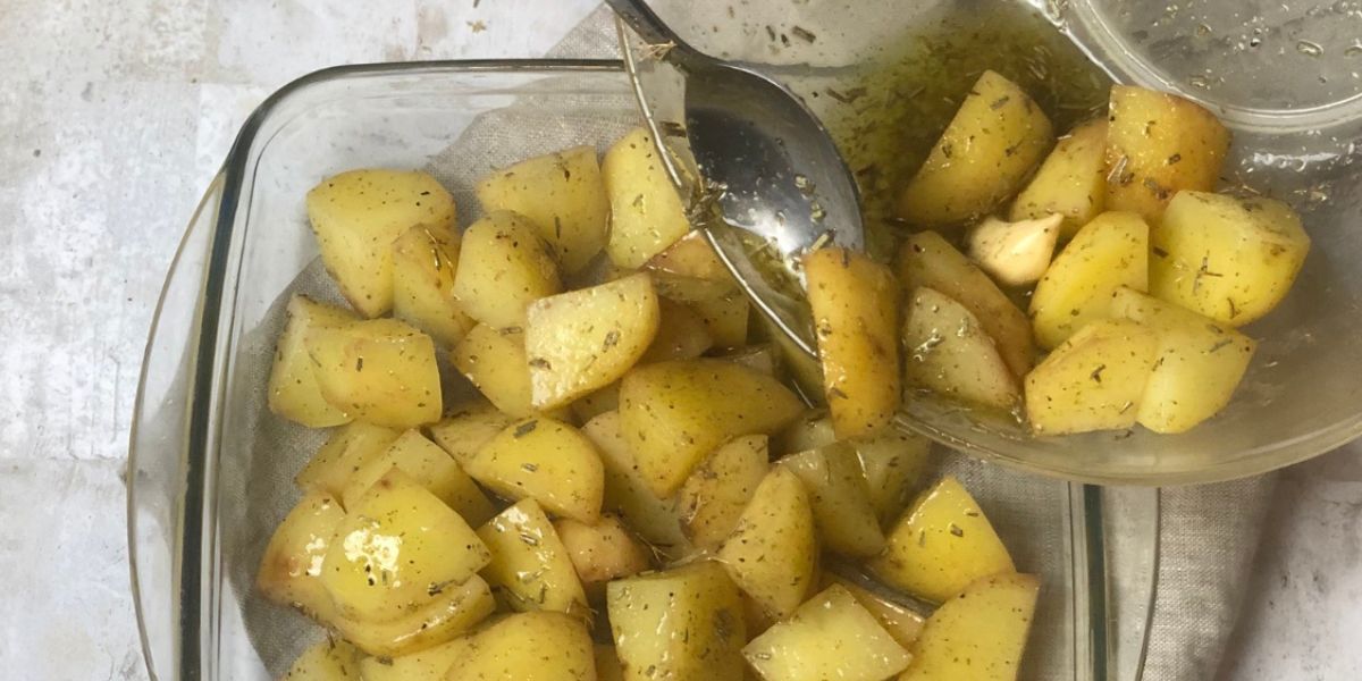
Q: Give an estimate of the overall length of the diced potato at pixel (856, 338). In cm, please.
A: 4.3cm
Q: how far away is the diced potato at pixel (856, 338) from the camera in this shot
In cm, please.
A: 37.0cm
